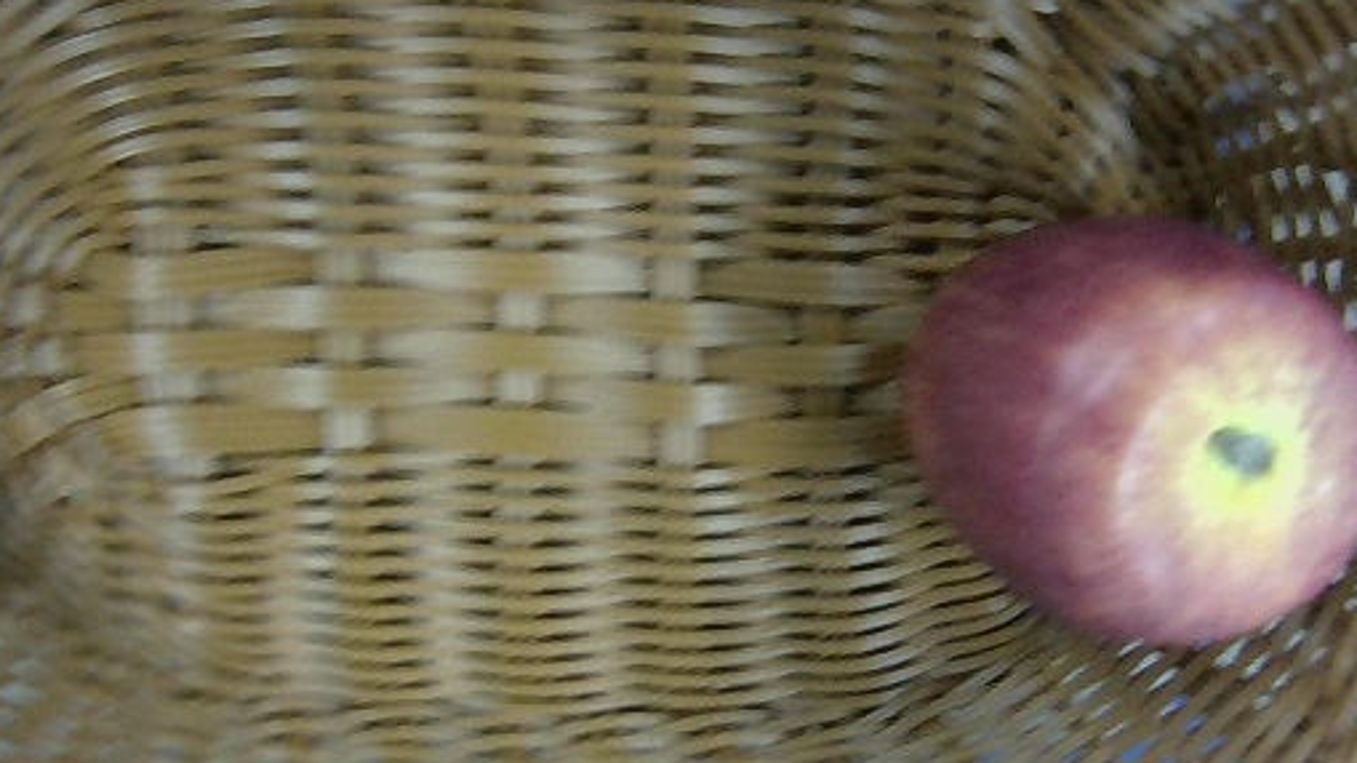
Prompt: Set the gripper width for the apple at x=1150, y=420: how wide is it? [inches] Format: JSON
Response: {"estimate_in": 3.4}

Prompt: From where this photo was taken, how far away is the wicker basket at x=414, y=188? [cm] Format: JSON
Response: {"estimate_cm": 24.4}

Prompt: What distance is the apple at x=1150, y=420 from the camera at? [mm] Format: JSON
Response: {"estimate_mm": 201}

